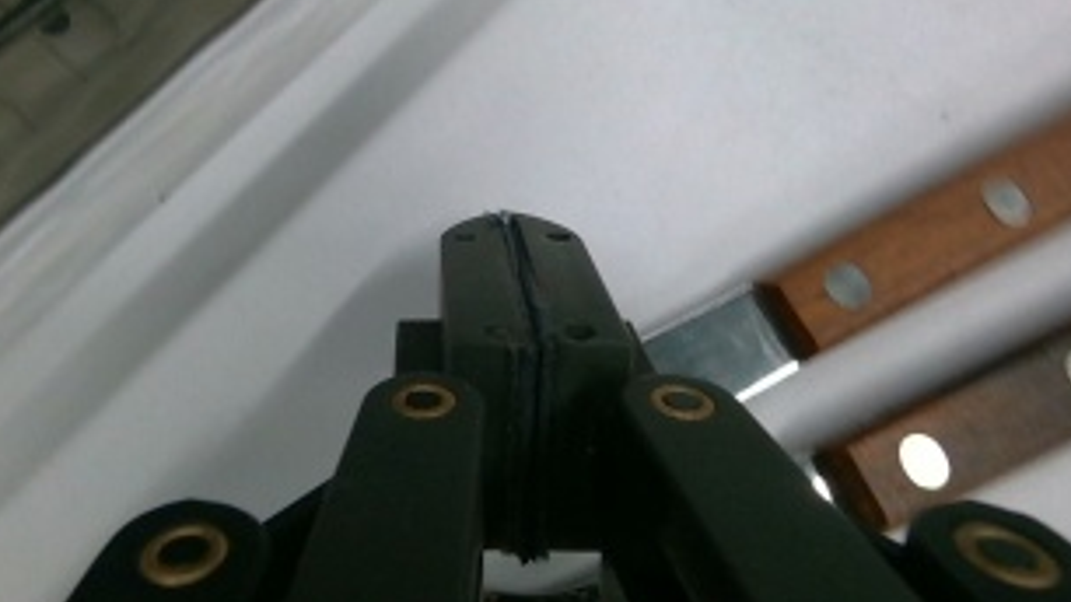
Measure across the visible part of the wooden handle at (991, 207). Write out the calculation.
True size: about 1.2 cm
Endpoints: (971, 170), (1013, 247)
Size in the image = sqrt((1013 - 971)^2 + (247 - 170)^2) = 88 px
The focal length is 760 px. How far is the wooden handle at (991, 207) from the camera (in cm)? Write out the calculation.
Distance = focal length * true size / size in the image = 760 * 1.2 / 88 = 10.4 cm
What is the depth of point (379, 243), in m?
0.117
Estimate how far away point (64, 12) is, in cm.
9.7
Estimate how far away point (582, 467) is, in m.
0.078
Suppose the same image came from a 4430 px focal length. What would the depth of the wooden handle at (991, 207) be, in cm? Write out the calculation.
Distance = focal length * true size / size in the image = 4430 * 1.2 / 88 = 60.4 cm
